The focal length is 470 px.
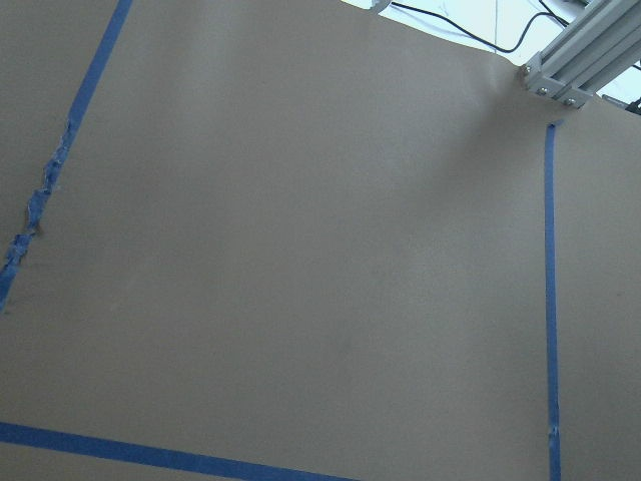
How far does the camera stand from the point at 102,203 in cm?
31.8

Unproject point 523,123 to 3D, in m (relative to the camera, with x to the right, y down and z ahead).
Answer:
(0.197, -0.116, 0.454)

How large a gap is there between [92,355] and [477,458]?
272 mm

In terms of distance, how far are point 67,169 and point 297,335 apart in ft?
0.640

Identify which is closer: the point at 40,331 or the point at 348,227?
the point at 40,331

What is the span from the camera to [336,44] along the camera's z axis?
1.376ft

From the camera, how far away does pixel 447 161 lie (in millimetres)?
413

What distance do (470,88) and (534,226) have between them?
0.478ft

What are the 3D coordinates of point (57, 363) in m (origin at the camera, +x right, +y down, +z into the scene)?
(-0.159, 0.073, 0.281)

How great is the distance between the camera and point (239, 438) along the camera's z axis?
0.296m

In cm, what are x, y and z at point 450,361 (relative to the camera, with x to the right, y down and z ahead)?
(9.8, 9.0, 35.4)

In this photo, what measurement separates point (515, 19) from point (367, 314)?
552 millimetres

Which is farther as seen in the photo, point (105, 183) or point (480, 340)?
point (480, 340)

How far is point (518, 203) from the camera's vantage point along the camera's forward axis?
0.421 m

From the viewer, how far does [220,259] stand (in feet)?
1.080

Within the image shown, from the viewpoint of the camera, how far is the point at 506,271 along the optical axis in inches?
15.54

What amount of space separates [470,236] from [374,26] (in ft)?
0.714

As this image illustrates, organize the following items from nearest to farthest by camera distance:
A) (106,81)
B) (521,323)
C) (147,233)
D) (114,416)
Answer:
(114,416) < (147,233) < (106,81) < (521,323)

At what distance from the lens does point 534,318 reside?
388 mm

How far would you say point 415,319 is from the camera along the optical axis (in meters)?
0.356

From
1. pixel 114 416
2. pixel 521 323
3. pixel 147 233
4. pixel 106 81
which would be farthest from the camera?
pixel 521 323

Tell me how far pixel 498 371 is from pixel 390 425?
0.331 feet

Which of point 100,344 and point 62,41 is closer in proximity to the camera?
point 100,344
